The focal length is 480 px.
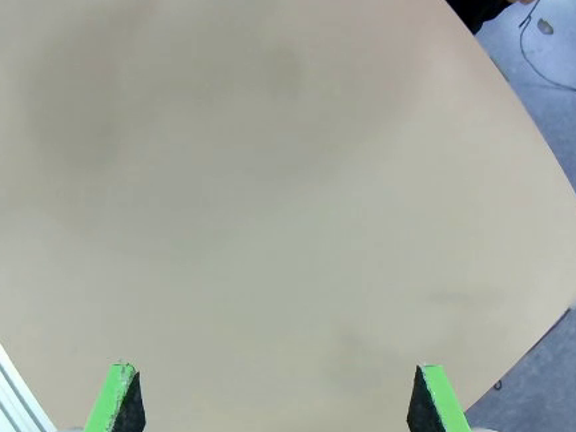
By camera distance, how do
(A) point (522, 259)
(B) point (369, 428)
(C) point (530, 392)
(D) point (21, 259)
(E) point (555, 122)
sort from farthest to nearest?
1. (E) point (555, 122)
2. (C) point (530, 392)
3. (A) point (522, 259)
4. (B) point (369, 428)
5. (D) point (21, 259)

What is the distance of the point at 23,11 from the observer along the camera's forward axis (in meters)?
0.433

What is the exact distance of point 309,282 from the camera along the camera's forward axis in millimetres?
436

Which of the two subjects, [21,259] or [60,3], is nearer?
[21,259]

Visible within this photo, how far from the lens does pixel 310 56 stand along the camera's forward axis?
0.476m

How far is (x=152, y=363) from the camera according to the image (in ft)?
1.309

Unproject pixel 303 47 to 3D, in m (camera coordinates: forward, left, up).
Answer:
(0.477, -0.018, 0.173)

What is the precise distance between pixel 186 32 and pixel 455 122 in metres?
0.293

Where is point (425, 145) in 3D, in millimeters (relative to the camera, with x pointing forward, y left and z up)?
(482, -141, 74)

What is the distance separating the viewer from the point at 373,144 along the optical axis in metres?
0.471

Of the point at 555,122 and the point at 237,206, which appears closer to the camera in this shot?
the point at 237,206

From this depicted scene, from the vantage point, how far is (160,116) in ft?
1.439

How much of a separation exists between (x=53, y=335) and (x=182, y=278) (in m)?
0.130

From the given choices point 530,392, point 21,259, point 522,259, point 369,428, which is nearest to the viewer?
point 21,259

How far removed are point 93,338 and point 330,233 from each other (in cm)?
23.5

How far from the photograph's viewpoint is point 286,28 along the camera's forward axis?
478 mm

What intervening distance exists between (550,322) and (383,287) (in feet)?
0.691

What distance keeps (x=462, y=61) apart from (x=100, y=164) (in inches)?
15.80

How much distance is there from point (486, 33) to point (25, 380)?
178.6cm

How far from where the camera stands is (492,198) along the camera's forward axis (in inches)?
19.18

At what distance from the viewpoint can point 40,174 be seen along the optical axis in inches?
16.12

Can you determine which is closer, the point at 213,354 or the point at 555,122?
the point at 213,354

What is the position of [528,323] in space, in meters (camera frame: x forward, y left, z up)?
(0.472, -0.263, -0.111)
